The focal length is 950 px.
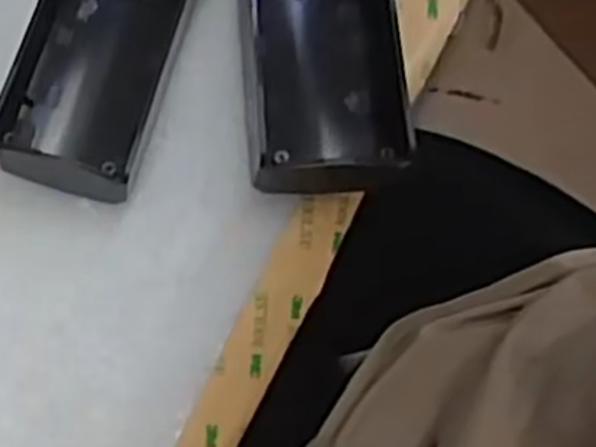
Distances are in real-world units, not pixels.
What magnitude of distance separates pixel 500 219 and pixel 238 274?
294 mm

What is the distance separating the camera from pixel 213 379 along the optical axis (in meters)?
0.281

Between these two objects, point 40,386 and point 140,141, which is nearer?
point 40,386

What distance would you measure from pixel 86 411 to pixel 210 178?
8.2cm

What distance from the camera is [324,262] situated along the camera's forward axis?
0.303 m

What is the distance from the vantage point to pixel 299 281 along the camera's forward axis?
0.974ft

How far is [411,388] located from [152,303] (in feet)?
0.771

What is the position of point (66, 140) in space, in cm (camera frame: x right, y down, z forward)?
(-7.2, -2.6, 28.9)

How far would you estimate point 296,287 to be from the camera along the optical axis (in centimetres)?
29.6

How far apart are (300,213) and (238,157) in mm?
27

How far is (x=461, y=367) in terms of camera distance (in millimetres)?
493

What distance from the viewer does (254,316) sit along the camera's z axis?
288mm

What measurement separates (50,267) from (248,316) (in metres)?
0.062

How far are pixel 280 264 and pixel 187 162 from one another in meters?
0.044

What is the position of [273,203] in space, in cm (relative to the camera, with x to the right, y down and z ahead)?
(-0.8, -0.6, 29.3)

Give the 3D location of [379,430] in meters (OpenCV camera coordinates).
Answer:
(0.038, 0.101, 0.478)

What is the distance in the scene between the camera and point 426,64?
1.085 feet

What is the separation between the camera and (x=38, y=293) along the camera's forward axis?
27.8cm

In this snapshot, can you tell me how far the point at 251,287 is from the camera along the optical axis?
0.288 metres
